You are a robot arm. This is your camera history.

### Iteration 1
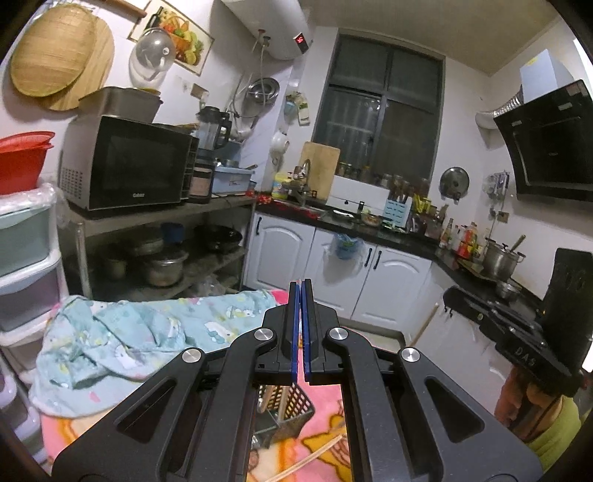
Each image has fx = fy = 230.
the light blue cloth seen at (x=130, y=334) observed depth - 0.36 metres
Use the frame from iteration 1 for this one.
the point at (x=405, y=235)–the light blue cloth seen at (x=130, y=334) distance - 1.78 metres
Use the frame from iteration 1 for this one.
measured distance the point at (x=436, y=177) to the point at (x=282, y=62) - 1.64 metres

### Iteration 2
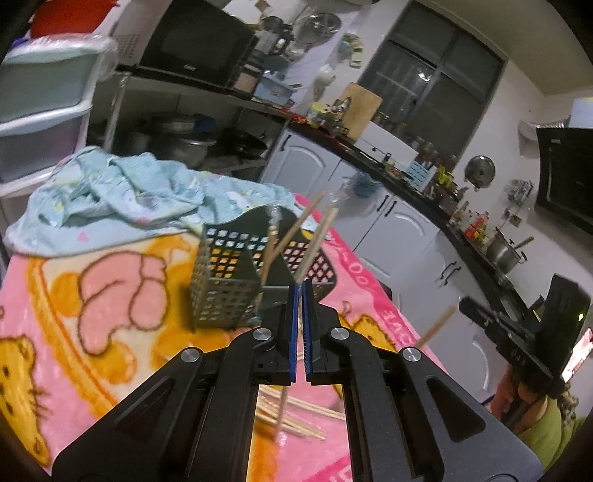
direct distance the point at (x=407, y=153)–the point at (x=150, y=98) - 1.87 metres

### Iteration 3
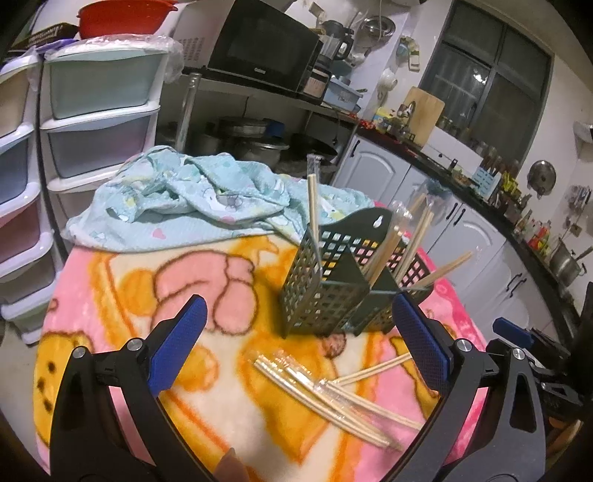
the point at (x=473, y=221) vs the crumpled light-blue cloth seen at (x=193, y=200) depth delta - 0.76 metres
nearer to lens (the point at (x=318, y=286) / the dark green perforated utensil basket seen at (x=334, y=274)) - the point at (x=318, y=286)
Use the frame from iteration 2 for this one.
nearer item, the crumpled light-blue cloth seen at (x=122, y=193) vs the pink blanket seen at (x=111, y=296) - the pink blanket
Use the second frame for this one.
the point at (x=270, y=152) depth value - 1.48 metres
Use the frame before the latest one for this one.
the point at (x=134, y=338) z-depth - 0.20 metres
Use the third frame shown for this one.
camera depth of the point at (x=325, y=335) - 0.28 metres
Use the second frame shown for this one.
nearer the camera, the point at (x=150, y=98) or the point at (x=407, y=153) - the point at (x=150, y=98)
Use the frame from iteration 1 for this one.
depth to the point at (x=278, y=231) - 1.51 metres
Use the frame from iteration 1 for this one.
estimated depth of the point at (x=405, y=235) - 1.65 metres
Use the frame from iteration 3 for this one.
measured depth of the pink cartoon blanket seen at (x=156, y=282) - 0.25 metres
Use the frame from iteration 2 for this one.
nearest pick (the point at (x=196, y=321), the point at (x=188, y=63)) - the point at (x=196, y=321)
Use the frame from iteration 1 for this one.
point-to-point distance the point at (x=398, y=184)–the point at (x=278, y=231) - 1.11 metres
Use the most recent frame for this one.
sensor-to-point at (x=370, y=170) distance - 1.41 metres
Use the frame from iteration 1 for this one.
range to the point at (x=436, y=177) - 1.68 metres
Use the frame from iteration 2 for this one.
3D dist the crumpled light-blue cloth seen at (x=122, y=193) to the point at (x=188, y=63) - 0.47 metres
